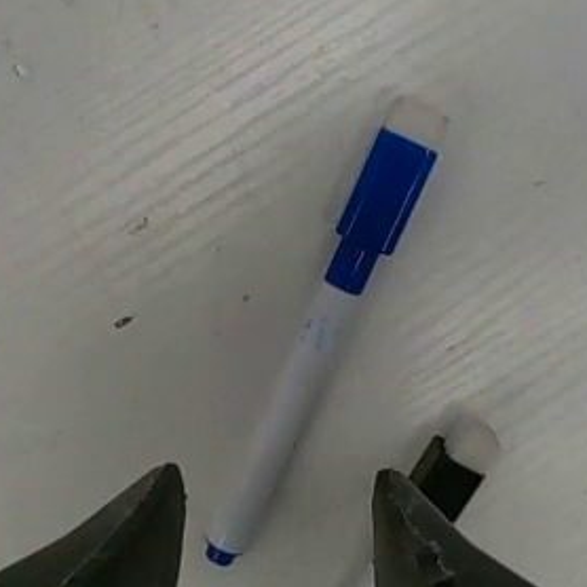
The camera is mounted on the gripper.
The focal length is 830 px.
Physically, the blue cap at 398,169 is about 0.03 m in length.
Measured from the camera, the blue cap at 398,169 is 0.17 m away.
